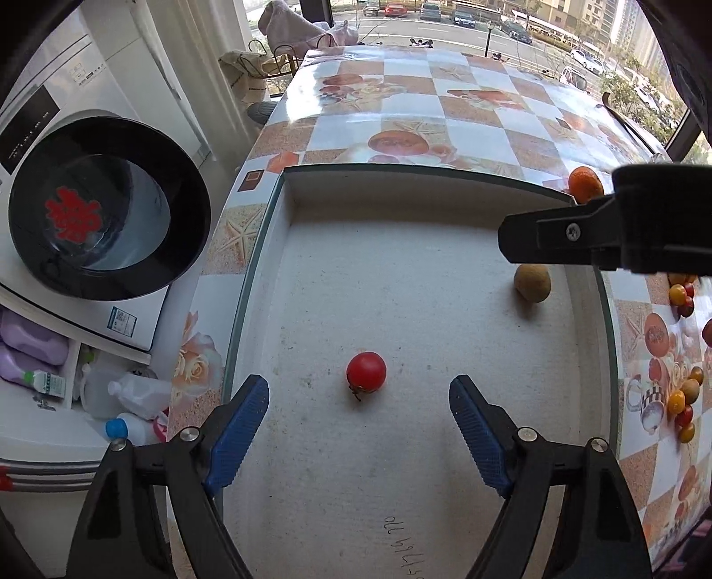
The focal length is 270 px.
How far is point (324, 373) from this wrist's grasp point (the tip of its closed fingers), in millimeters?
24

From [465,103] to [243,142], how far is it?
936 mm

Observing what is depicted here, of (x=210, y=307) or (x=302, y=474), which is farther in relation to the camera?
(x=210, y=307)

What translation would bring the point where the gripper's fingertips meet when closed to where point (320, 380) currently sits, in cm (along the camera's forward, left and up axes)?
(1.4, 2.1, -0.7)

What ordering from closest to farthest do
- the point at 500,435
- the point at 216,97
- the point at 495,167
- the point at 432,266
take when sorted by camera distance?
the point at 500,435
the point at 432,266
the point at 495,167
the point at 216,97

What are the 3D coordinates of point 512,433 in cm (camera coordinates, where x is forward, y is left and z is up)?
(7.1, -4.9, -4.1)

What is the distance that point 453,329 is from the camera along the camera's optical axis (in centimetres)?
14.9

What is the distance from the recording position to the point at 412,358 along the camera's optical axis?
0.145 metres

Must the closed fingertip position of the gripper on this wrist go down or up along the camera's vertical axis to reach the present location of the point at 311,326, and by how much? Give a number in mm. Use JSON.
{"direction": "up", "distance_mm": 22}

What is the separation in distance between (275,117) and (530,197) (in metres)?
0.272

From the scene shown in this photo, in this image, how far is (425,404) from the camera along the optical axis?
13.5cm

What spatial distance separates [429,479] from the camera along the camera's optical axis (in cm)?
12.0

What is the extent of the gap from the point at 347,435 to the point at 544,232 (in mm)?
129

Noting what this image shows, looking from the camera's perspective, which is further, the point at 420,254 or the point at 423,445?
the point at 420,254

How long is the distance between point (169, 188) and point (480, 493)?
1.829 ft

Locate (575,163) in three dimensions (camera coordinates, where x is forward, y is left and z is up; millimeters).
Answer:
(201, -238, 155)

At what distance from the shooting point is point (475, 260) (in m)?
0.164

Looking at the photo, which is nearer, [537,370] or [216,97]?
[537,370]

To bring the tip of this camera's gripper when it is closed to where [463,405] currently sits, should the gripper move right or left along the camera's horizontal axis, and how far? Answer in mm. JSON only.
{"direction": "right", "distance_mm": 41}

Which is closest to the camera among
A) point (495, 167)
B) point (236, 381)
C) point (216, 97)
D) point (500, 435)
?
point (500, 435)

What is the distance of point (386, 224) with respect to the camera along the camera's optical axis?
7.00 inches

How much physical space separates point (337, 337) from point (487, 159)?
201 millimetres

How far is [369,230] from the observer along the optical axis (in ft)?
0.581

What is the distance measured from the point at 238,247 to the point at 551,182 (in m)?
0.277

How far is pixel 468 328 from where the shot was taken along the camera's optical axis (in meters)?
0.148

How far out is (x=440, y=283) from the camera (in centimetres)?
16.0

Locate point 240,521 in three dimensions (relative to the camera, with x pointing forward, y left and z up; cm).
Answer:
(11.1, 6.8, -12.5)
